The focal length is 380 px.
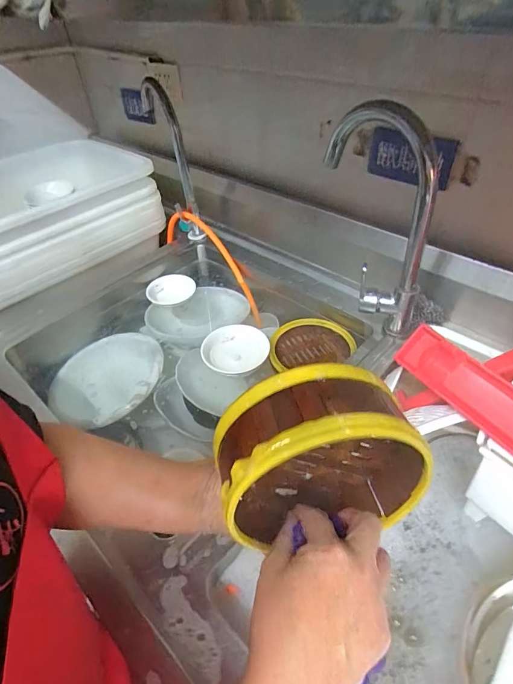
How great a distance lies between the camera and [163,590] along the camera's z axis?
419 millimetres

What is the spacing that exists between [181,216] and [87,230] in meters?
0.215

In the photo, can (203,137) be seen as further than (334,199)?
Yes

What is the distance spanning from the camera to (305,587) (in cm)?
23.8

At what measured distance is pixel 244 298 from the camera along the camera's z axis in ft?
2.874

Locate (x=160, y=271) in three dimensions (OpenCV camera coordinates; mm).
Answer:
(-233, -173, 921)

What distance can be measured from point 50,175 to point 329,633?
116.8cm

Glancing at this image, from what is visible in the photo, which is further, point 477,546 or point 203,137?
point 203,137

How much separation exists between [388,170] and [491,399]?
0.418 meters

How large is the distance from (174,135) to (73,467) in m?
0.759

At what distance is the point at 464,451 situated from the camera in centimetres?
58.5

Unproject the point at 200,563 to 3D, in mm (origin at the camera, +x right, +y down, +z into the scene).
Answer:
(-65, 257, 437)

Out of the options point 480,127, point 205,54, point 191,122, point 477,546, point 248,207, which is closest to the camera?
point 477,546

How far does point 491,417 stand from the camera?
0.495 meters

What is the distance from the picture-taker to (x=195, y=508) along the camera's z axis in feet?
1.239

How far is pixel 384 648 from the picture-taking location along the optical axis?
0.785 ft

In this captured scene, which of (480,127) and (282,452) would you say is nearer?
(282,452)

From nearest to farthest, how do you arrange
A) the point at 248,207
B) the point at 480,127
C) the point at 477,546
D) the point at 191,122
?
the point at 477,546
the point at 480,127
the point at 248,207
the point at 191,122

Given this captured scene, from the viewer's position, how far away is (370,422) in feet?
0.825

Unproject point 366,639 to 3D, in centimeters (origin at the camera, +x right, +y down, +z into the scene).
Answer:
(6.8, 18.5, 23.5)

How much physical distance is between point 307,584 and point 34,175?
3.759 ft

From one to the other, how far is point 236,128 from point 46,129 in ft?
1.992

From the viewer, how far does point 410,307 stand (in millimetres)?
658
